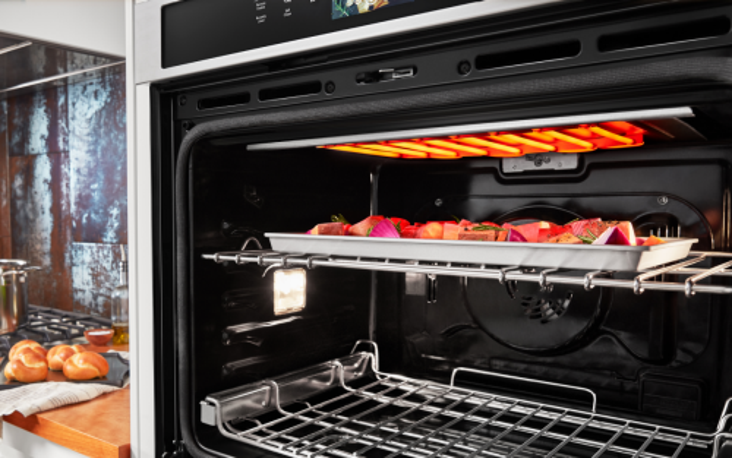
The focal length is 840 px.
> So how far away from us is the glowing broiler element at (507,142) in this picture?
Looks like 109.2 centimetres.
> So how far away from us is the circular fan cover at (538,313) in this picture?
Looks like 120.7 centimetres.
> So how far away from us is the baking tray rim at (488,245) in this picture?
Looks like 100.6 centimetres.
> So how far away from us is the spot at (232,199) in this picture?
Looks like 117.0 centimetres.
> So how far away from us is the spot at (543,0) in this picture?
Looks like 81.9 centimetres.
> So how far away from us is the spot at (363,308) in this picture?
Looks like 138.5 centimetres.
